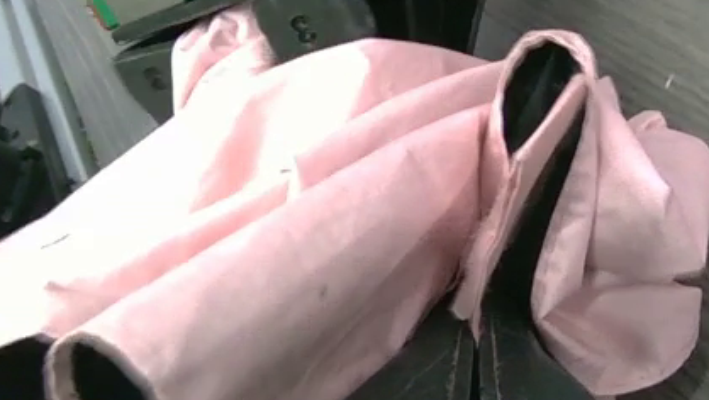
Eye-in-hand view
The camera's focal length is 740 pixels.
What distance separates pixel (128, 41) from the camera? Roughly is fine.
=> 16cm
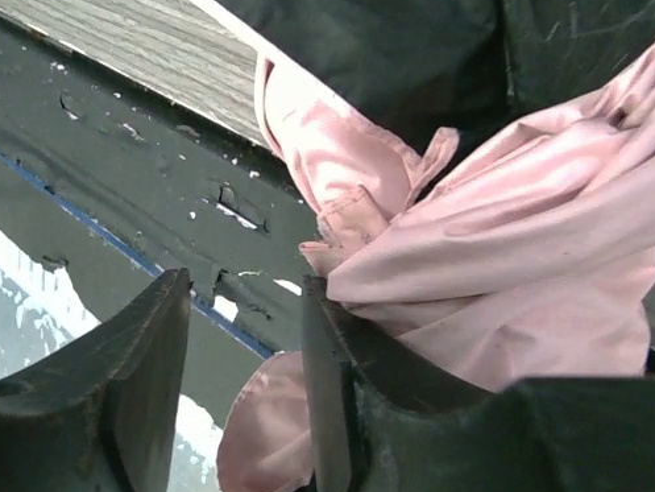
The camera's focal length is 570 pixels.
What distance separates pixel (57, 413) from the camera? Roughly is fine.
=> 5cm
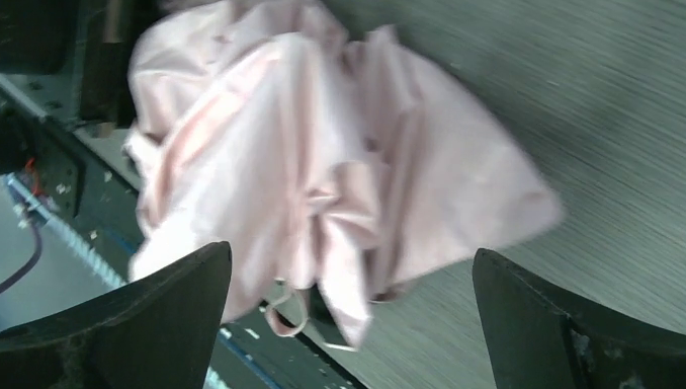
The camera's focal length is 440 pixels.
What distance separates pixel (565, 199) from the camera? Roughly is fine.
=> 20cm
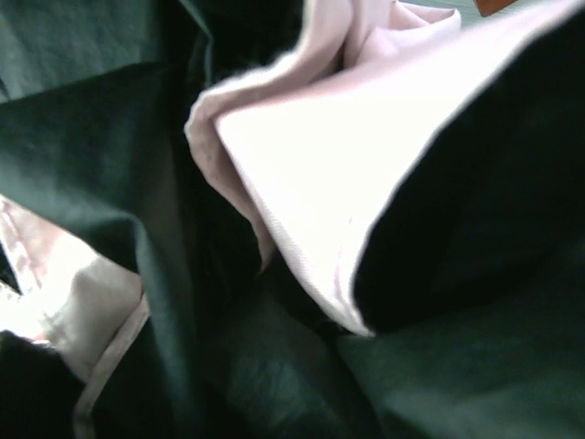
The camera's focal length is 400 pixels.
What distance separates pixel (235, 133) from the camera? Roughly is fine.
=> 7cm
